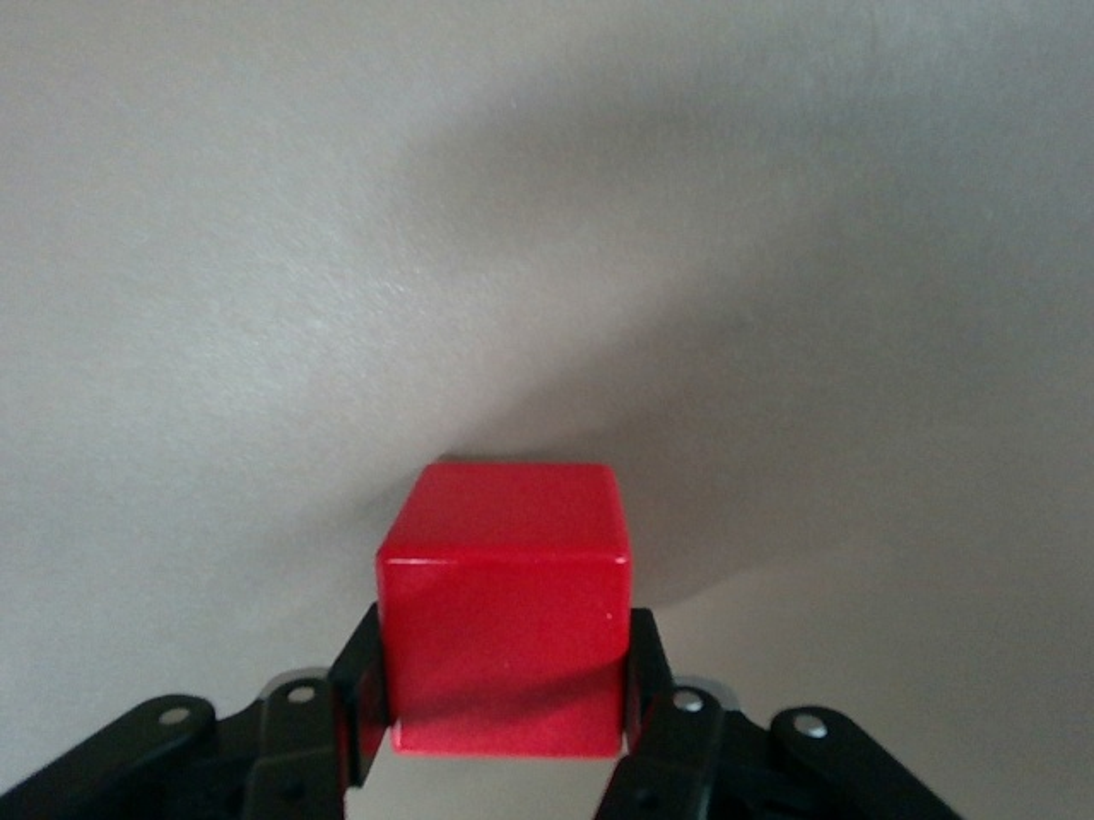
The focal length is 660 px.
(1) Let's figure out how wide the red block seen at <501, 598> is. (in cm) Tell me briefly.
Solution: Just about 5.1 cm.
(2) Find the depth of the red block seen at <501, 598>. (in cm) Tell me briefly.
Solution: Estimated at 13.2 cm.
